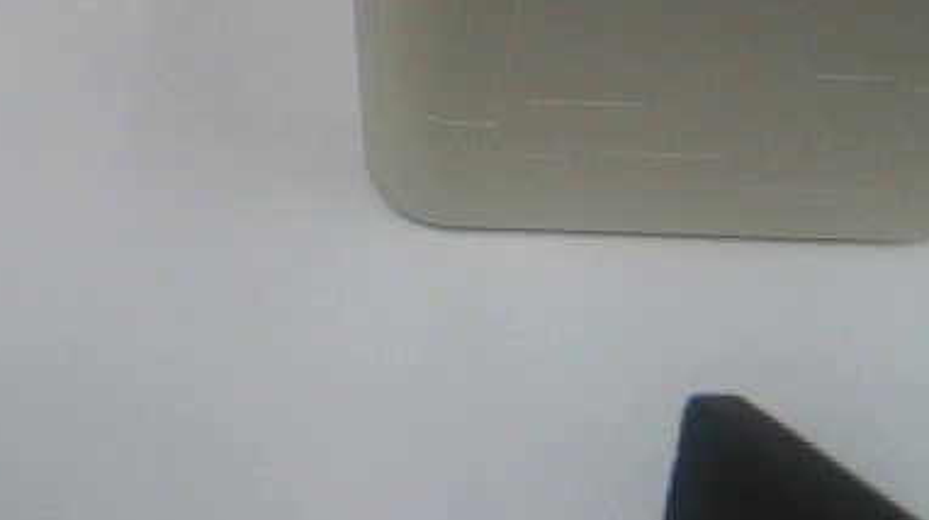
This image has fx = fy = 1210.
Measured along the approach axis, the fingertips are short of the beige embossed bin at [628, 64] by 24 cm.
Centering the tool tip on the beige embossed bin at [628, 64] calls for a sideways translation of 10 cm right.
